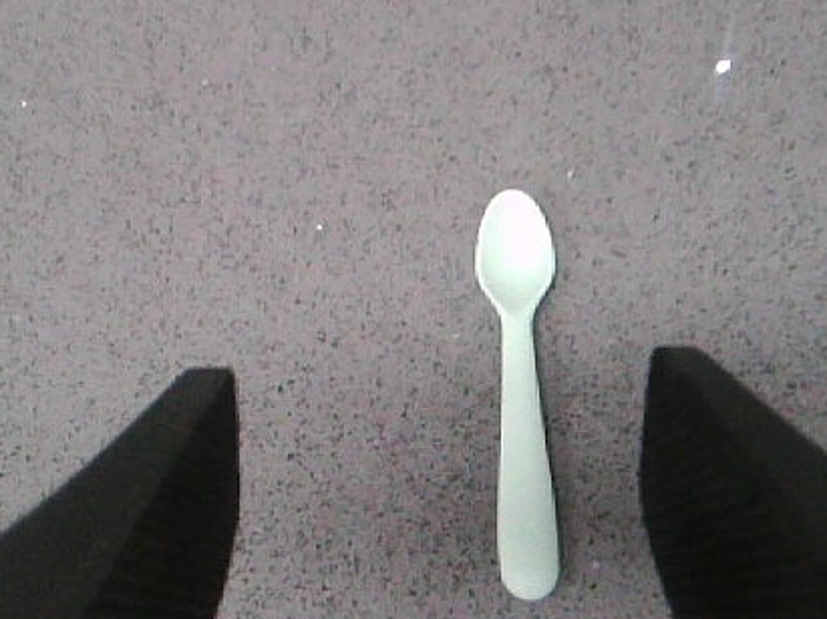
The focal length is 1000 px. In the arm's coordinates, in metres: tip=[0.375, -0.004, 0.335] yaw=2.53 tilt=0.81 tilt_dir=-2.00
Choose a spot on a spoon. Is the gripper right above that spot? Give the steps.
Spoon: pixel (514, 244)
Where the gripper would land: (559, 554)
Offset right in the picture: about -0.013 m
Offset up in the picture: about 0.120 m
Picture right, in the arm's axes = (cos(yaw), sin(yaw)) = (cos(2.53), sin(2.53)) = (-0.819, 0.574)
Picture up, in the arm's axes = (-sin(yaw), cos(yaw)) = (-0.574, -0.819)
Move = offset right * picture right + offset up * picture up = -0.013 * (-0.819, 0.574) + 0.120 * (-0.574, -0.819) = (-0.058, -0.106) m
New position = tip + move = (0.375, -0.004) + (-0.058, -0.106) = (0.317, -0.110) m
Length of the move = sqrt((-0.058)^2 + (-0.106)^2) = 0.121 m
Lined up (within 0.02 m)? 0.121 >= 0.02, so no
